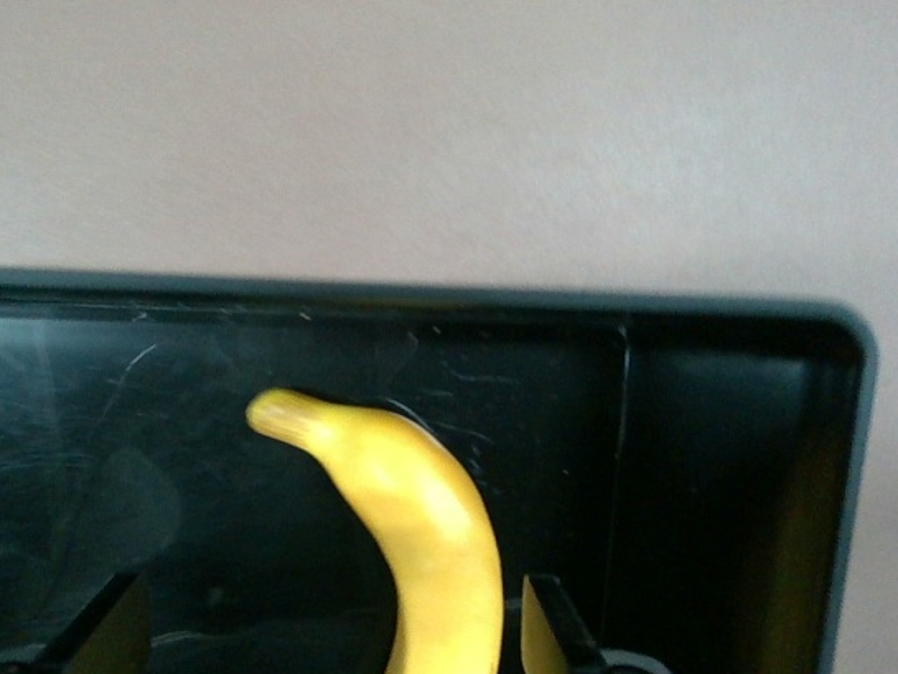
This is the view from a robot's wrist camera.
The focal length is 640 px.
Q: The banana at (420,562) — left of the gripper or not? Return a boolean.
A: false
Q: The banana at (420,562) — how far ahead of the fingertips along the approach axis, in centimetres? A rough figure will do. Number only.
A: 4
